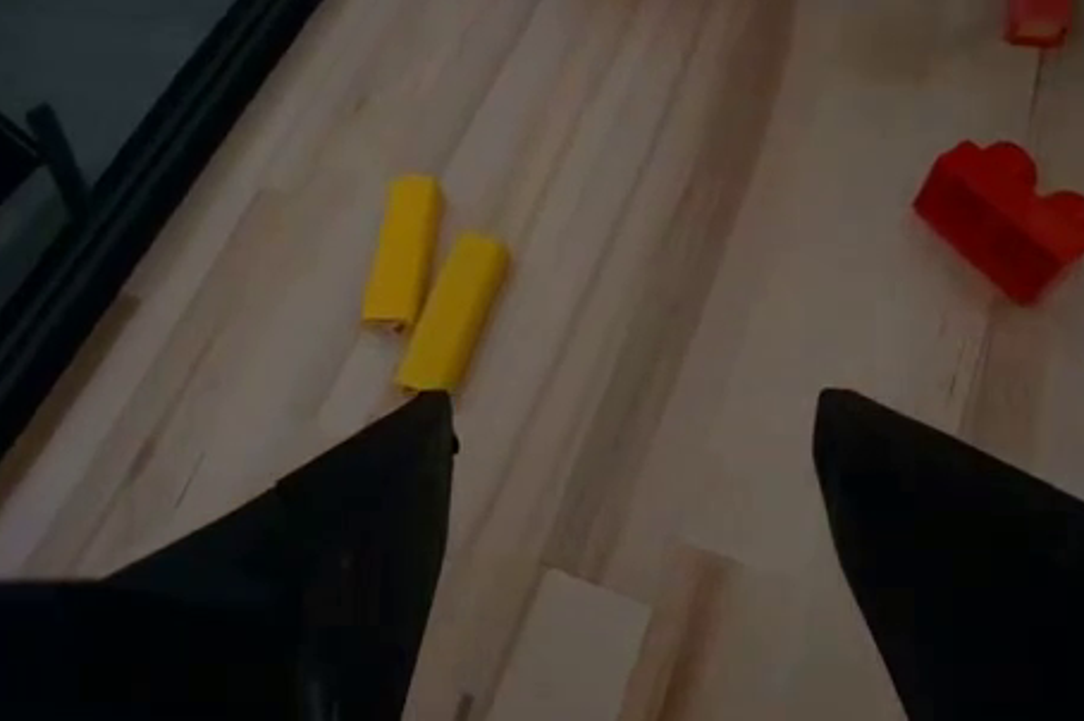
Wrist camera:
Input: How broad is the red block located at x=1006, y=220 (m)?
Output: 0.041 m.
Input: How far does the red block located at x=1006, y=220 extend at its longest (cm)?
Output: 6.4 cm.
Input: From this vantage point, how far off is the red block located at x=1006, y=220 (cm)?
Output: 29.6 cm.
